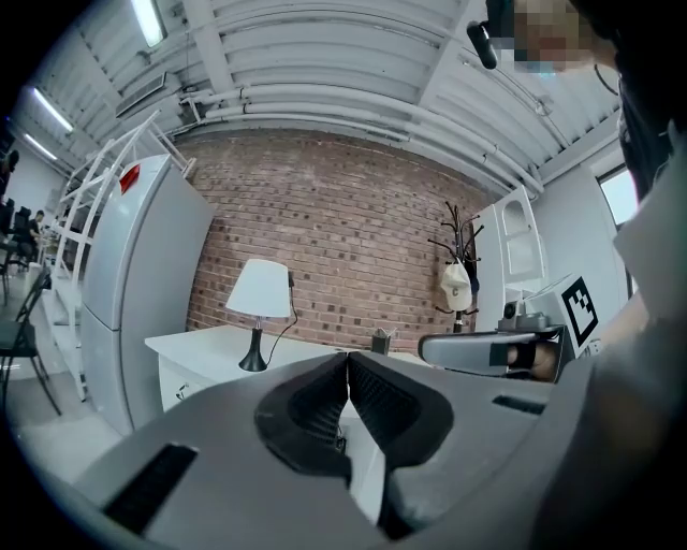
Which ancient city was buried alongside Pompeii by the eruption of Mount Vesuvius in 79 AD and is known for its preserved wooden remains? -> Herculaneum
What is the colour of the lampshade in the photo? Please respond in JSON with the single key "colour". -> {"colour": "white"}
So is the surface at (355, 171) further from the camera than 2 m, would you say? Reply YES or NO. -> NO
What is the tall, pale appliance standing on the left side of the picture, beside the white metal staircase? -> A refrigerator
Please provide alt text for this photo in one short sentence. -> A wide-angle view past a gripper's dark fingertips shows a room with a brick wall and a white ceiling.
